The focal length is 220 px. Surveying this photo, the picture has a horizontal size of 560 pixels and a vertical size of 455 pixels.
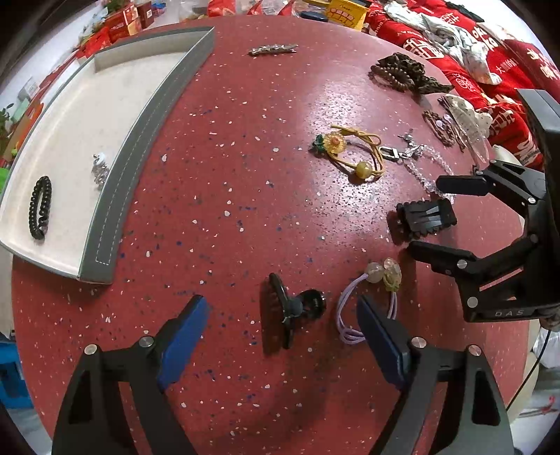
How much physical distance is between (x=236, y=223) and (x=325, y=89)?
0.565 feet

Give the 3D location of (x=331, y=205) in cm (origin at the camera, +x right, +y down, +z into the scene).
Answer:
(3.4, -2.3, 14.6)

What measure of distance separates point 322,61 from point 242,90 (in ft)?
0.422

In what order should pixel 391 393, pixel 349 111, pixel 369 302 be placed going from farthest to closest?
1. pixel 349 111
2. pixel 391 393
3. pixel 369 302

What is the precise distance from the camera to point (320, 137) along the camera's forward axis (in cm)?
15.1

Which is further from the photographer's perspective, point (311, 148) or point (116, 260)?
point (311, 148)

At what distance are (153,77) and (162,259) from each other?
0.677 ft

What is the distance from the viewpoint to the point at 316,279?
0.432 feet

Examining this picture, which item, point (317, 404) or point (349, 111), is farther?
point (349, 111)

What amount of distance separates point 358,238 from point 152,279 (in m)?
0.139

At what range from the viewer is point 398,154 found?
0.566ft

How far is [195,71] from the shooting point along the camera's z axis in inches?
6.37

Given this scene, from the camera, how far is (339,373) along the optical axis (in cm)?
11.8

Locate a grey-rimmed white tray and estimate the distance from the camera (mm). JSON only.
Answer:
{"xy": [140, 140], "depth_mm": 115}

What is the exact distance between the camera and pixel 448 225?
0.518 feet

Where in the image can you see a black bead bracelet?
(40, 207)

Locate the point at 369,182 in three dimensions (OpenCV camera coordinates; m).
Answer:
(0.069, -0.045, 0.157)

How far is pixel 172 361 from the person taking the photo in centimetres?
6.6

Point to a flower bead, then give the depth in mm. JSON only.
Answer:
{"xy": [392, 275], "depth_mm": 126}

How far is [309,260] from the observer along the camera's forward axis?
134 millimetres
